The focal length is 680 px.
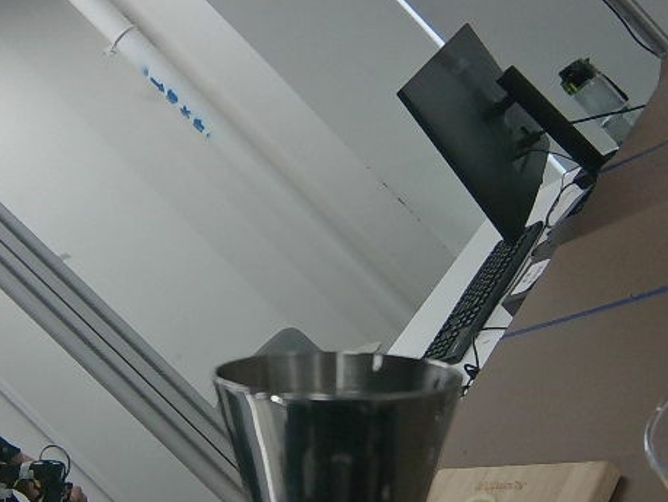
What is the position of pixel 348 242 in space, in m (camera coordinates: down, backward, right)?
(-0.037, -2.877, 0.060)

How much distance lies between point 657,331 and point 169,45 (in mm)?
2430

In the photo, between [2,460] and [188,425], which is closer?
[188,425]

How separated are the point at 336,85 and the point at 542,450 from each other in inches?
84.33

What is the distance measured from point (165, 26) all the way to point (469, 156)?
6.278 feet

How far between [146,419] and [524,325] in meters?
0.529

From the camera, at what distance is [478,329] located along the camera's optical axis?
133.9cm

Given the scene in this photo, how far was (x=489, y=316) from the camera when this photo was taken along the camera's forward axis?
1360mm

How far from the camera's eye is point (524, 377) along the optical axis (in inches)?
32.77

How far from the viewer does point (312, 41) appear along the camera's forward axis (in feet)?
8.737

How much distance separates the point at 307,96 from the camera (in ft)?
8.390

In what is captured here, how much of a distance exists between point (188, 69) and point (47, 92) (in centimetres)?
61.7

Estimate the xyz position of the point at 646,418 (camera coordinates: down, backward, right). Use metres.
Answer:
(0.146, -0.606, 0.271)

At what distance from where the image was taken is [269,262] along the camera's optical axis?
118.64 inches

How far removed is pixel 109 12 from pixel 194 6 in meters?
0.384

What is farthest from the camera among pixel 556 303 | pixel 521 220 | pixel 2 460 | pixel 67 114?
pixel 67 114

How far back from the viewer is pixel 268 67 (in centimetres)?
253.6

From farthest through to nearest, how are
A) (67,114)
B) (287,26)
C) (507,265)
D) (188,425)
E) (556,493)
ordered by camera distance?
(67,114) > (287,26) > (507,265) > (188,425) > (556,493)

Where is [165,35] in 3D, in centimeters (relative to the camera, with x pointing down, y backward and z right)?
(-86.8, -270.4, -68.0)

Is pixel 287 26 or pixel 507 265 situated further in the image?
pixel 287 26

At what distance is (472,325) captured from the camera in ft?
4.411

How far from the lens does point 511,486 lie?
640 mm

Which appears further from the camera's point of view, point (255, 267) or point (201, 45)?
point (255, 267)
